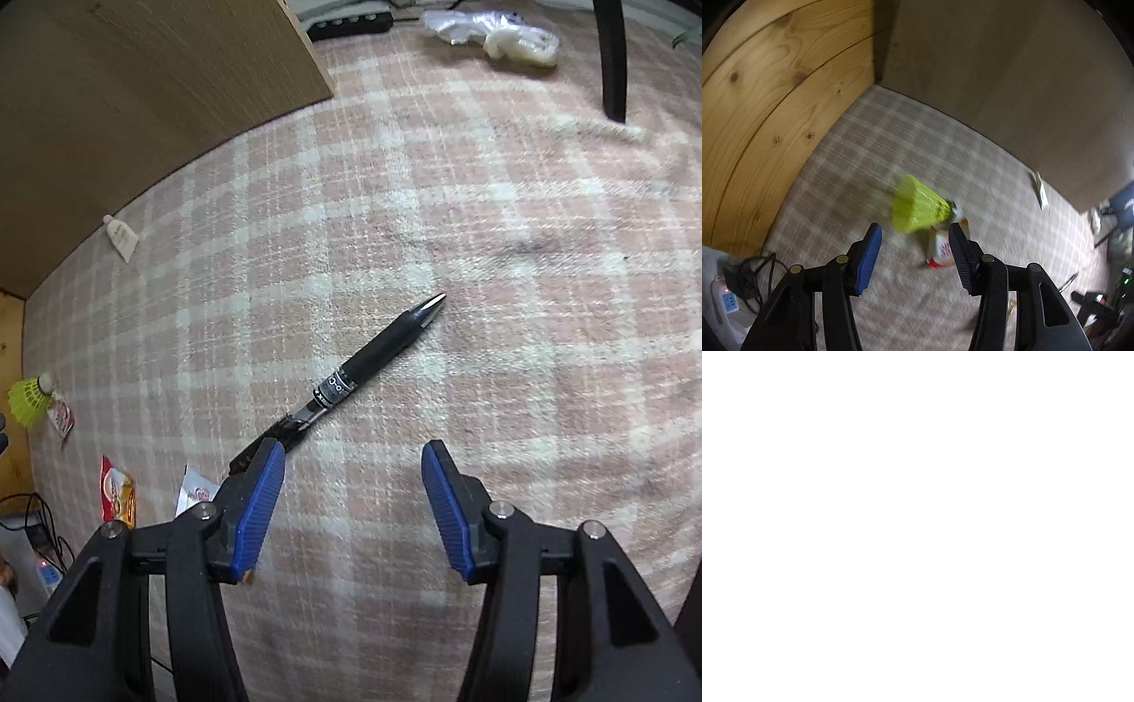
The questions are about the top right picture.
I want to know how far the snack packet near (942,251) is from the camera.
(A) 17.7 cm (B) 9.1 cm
A
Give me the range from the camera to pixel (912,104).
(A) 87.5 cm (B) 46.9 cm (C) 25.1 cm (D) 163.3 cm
C
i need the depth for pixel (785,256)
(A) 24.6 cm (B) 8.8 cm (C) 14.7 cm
C
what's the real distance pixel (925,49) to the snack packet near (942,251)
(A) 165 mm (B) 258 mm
B
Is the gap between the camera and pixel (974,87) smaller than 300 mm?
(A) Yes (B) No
A
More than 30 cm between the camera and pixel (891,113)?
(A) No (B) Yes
A
